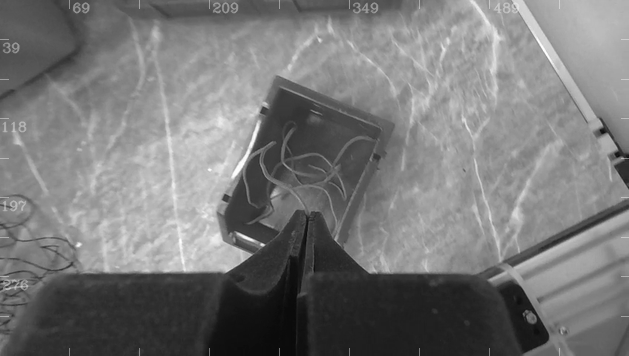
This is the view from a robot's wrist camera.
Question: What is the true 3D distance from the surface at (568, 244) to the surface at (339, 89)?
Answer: approx. 29.6 centimeters

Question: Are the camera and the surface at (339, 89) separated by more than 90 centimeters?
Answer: no

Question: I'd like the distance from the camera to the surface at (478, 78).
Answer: approx. 34.8 centimeters

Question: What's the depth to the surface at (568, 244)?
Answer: approx. 33.5 centimeters

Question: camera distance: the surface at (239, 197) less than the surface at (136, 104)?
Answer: yes

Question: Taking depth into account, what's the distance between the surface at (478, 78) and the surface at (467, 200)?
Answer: approx. 13.4 centimeters

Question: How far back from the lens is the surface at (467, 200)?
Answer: approx. 35.0 centimeters

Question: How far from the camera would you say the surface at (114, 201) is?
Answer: approx. 40.2 centimeters

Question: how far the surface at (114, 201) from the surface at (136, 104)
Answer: approx. 12.5 centimeters

